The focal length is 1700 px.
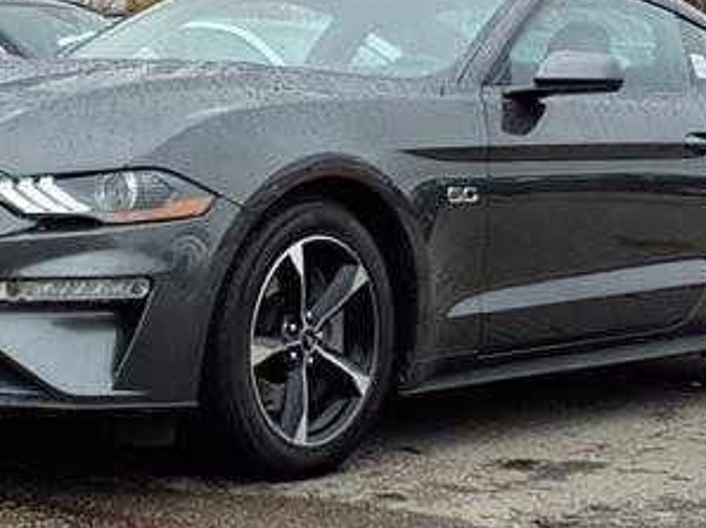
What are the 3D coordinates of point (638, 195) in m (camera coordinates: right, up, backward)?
(0.90, 0.22, -5.42)

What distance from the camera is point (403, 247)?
4593 mm

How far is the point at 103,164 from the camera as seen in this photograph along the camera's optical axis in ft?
12.9

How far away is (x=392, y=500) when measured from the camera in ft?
14.1

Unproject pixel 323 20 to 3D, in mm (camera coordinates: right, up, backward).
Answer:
(-89, 739, -5136)

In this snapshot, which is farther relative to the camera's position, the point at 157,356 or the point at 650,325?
the point at 650,325

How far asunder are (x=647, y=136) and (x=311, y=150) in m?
1.61

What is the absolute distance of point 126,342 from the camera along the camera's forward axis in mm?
3937

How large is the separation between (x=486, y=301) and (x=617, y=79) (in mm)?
749

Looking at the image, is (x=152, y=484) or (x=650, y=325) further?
(x=650, y=325)

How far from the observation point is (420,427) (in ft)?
17.4

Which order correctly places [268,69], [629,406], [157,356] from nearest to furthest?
[157,356] < [268,69] < [629,406]

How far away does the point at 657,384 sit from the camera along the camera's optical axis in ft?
21.0

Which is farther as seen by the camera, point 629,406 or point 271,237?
point 629,406

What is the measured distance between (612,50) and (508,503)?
1897mm

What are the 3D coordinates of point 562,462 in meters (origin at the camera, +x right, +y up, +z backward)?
(0.59, -0.56, -4.89)

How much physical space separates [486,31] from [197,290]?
1.54m

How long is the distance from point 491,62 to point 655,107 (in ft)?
2.78

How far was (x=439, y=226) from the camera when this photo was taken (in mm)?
4670

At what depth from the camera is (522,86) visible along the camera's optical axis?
16.6 feet

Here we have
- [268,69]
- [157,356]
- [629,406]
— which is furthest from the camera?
[629,406]

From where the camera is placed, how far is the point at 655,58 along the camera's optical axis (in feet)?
19.2

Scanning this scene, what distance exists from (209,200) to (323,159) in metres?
0.40
